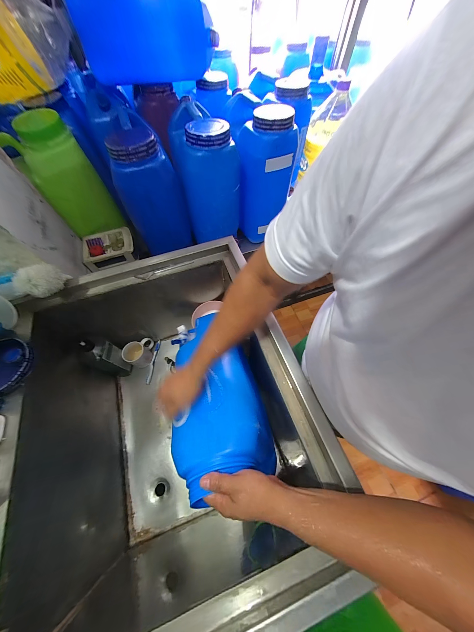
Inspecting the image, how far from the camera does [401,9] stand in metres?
0.873

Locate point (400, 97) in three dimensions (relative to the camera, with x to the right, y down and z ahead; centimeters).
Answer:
(10.7, -14.2, 13.0)

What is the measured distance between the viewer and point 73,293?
0.532m

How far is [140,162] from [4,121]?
58.3 centimetres

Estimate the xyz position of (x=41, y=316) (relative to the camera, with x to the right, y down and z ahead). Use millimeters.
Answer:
(-519, 2, 531)

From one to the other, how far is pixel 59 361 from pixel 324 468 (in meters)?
0.740

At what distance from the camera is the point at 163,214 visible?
2.128 feet

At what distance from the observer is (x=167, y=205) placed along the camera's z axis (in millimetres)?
633

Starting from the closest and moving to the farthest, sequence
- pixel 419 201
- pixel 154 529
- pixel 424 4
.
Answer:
pixel 419 201 < pixel 154 529 < pixel 424 4

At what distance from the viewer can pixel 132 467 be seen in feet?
2.162

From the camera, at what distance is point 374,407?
253 mm

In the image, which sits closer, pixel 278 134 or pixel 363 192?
pixel 363 192

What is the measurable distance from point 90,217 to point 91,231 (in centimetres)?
5.2

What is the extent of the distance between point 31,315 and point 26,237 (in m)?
0.191

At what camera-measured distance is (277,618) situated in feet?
0.848

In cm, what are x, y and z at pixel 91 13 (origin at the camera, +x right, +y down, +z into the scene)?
(-37.2, -77.4, 51.2)

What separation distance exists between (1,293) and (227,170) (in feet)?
2.135

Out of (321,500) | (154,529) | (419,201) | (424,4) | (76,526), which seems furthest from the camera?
(424,4)

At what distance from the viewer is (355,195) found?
0.167 metres

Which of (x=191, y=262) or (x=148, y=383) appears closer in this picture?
(x=191, y=262)

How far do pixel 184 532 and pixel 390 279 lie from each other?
825 millimetres

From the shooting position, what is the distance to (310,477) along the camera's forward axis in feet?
1.984
